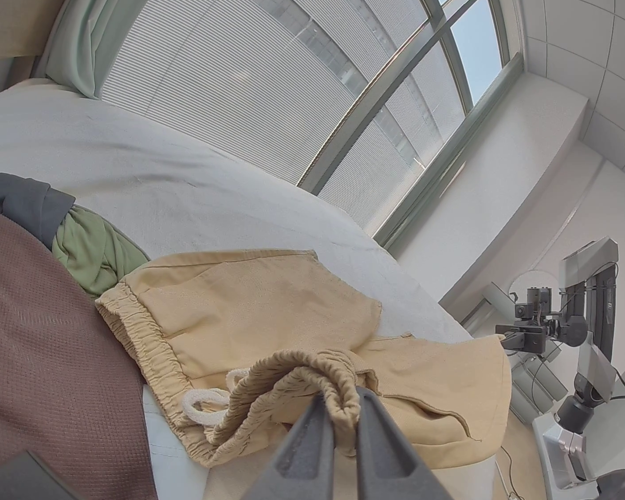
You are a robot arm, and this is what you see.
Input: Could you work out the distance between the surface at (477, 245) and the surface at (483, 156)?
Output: ~0.85 m.
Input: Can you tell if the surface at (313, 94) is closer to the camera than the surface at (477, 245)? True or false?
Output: True.
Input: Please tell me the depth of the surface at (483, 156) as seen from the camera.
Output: ~1.72 m.
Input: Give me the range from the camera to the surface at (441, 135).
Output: ~1.86 m.
